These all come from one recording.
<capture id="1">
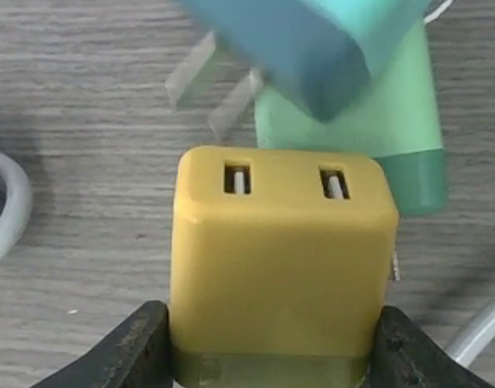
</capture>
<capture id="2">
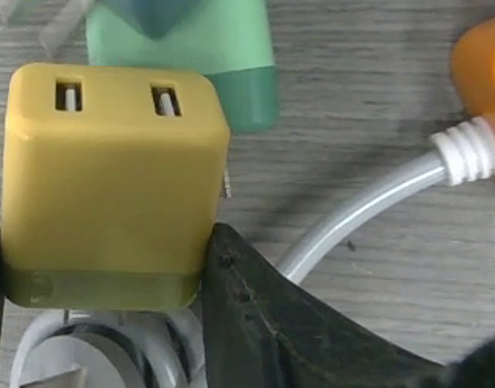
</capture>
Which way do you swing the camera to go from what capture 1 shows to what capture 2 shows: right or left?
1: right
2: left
1
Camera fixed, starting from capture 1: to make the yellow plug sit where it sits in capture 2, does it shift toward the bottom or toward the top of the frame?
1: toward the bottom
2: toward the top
2
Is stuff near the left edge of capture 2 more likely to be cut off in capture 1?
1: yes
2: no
2
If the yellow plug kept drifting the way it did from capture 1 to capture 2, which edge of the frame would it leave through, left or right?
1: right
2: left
2
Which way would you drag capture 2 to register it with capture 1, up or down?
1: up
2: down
2
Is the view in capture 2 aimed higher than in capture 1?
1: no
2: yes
1
